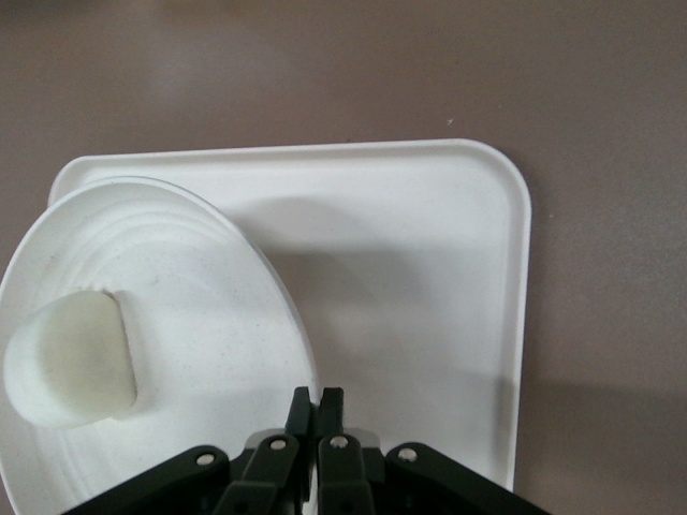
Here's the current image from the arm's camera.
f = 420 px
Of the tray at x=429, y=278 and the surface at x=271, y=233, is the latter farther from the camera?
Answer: Yes.
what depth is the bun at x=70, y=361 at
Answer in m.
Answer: ~0.176 metres.
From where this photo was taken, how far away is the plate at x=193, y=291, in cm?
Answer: ~18.8 centimetres.
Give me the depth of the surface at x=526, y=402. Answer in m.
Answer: ~0.189 metres.
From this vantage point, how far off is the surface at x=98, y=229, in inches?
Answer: ~7.3 inches.
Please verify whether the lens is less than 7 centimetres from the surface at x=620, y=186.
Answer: No.
